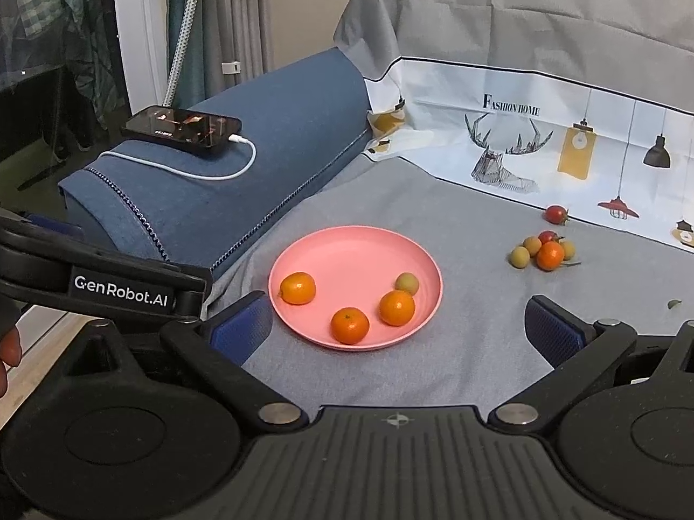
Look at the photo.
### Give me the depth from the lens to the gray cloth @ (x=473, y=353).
Roughly 15.9 in

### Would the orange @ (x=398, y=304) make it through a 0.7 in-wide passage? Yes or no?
No

